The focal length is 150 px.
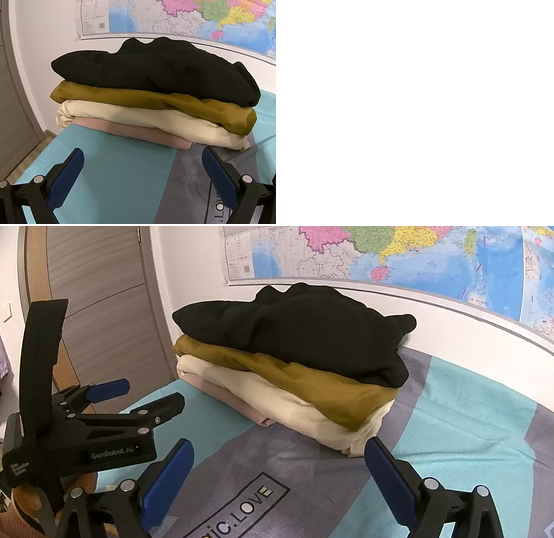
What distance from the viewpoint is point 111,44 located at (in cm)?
49.2

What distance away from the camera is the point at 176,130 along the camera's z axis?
0.725 feet

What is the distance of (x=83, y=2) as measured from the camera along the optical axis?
429 millimetres

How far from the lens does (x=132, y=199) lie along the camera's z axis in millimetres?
172

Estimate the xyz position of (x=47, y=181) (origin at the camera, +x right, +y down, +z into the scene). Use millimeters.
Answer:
(-51, 40, 65)

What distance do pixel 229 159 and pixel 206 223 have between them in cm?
12.2

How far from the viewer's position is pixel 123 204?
166 mm

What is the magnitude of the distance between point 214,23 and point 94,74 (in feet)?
1.15

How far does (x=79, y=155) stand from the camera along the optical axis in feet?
0.33

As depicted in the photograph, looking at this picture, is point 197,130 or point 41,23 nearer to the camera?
point 197,130

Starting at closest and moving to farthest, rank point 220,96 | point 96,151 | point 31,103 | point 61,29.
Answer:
point 220,96
point 96,151
point 61,29
point 31,103

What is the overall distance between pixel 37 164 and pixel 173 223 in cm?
24.1

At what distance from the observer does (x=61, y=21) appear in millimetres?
518

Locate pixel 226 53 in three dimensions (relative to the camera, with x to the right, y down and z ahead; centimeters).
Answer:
(26.0, -17.1, 34.9)

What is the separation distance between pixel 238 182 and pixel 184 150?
18.2cm

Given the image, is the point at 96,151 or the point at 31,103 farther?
the point at 31,103

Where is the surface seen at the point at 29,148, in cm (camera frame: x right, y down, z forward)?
(-104.1, 36.1, 109.4)

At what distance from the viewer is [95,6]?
424mm

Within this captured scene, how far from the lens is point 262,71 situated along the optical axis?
0.32 meters

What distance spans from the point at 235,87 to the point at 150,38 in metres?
0.32

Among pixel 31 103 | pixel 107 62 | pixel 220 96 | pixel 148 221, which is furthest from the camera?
pixel 31 103

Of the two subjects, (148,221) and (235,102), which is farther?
(235,102)

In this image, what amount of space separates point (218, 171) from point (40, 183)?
10.8 cm
